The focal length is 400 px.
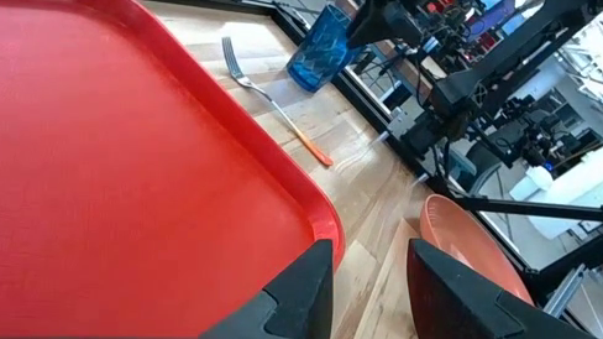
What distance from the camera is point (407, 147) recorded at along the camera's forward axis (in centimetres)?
73.9

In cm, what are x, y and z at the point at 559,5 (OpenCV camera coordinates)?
(39.9, -25.5, 59.3)

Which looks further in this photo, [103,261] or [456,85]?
[456,85]

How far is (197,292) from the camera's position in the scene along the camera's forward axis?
262 mm

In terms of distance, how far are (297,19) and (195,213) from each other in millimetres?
599

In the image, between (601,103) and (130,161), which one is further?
(601,103)

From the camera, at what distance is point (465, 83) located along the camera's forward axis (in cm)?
67.1

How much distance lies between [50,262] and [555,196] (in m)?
5.379

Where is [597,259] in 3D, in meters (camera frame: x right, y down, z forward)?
(0.533, 0.161, 0.662)

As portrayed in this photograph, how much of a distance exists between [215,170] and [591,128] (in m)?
5.479

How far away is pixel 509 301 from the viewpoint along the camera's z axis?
6.6cm

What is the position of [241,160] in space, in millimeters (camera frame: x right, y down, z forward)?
(-57, -9, 397)

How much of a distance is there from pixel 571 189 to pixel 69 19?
5329mm

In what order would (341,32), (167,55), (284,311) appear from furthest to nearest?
(341,32)
(167,55)
(284,311)

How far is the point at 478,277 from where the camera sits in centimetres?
7.8

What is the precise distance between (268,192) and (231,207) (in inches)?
2.22

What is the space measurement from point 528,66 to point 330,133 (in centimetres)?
37.7

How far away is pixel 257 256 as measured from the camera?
32.1 cm

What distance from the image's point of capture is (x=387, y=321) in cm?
37.6

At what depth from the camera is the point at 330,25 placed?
24.11 inches

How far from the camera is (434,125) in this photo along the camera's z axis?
2.343 feet

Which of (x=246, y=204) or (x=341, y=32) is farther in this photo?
(x=341, y=32)

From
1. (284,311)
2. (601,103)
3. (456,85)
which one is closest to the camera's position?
(284,311)
